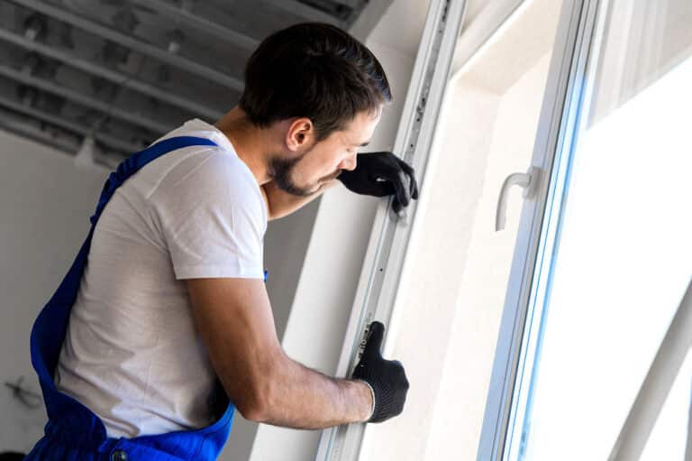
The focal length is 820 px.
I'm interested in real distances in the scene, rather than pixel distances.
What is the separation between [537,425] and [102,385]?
793 millimetres

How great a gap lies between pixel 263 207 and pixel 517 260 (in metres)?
0.53

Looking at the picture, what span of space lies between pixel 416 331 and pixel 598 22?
3.64 feet

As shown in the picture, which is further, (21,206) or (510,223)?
(21,206)

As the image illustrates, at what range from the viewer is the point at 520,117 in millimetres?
3109

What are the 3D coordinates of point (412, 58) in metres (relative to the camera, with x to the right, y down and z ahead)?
(0.25, -0.65, 3.08)

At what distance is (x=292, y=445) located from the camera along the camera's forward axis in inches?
102

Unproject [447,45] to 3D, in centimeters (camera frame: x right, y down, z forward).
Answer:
(28, -51, 225)

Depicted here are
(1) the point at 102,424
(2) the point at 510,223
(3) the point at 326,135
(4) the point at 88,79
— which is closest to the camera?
(1) the point at 102,424

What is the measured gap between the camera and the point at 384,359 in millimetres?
1931

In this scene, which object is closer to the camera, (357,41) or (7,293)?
(357,41)

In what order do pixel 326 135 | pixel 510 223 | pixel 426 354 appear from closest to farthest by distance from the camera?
1. pixel 326 135
2. pixel 426 354
3. pixel 510 223

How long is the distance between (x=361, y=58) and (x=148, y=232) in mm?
626

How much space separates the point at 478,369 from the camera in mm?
3035

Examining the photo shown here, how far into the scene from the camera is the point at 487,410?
5.22 feet

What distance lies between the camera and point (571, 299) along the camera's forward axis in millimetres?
1497

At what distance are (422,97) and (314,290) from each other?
827 millimetres

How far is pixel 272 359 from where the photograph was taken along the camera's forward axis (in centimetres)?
145

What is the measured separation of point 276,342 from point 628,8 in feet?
3.04

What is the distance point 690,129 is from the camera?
1.23 meters

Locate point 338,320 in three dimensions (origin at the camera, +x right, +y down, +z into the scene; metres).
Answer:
(-0.03, 0.30, 2.73)

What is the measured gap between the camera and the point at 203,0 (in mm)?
3629

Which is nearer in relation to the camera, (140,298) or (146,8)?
(140,298)
